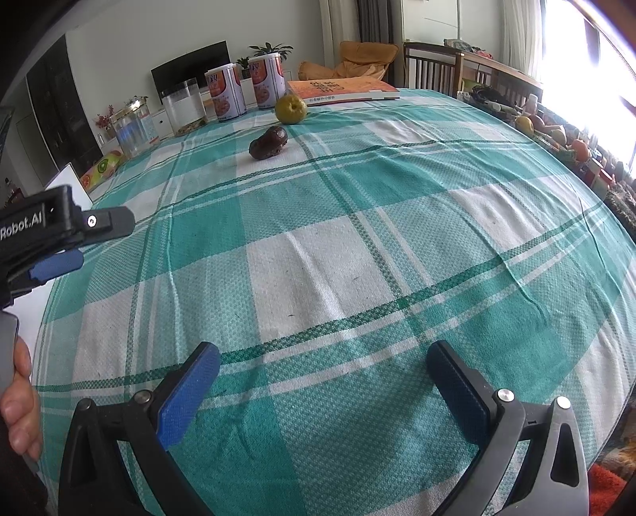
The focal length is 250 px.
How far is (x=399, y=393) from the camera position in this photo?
0.098 metres

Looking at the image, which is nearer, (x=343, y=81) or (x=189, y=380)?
(x=189, y=380)

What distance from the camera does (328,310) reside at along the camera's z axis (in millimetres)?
128

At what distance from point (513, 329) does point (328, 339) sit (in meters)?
0.107

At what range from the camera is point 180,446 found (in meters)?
0.084

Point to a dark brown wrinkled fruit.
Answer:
[269, 142]

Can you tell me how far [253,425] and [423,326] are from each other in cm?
9.7

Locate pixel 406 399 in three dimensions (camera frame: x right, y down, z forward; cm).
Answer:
(3.8, 5.7, 9.5)

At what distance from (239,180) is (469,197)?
0.708 ft

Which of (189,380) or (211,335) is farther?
(211,335)

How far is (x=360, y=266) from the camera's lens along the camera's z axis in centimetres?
14.5

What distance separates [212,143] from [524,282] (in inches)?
16.17

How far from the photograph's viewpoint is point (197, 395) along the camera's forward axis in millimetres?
82

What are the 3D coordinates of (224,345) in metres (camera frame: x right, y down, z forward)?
(-0.052, 0.039, 0.120)

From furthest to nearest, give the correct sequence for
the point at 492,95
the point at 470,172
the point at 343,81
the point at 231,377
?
the point at 492,95 → the point at 343,81 → the point at 470,172 → the point at 231,377

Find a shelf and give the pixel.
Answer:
(557, 135)

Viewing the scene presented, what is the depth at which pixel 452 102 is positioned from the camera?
1.296 ft

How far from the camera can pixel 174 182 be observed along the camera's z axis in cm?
24.6

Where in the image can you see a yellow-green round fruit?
[291, 108]

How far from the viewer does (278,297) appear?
0.449ft
